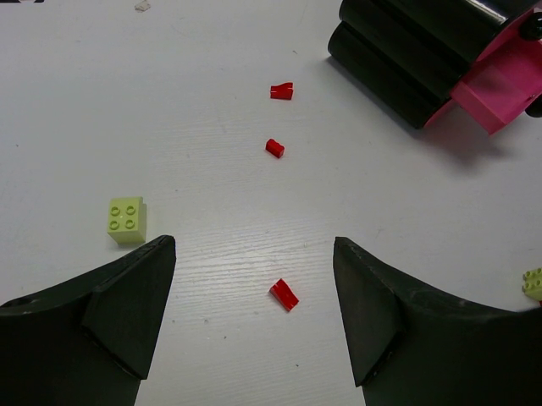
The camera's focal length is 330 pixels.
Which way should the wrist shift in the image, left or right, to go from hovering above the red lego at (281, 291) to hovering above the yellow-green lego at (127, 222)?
left

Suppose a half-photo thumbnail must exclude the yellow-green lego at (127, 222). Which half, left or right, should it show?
right

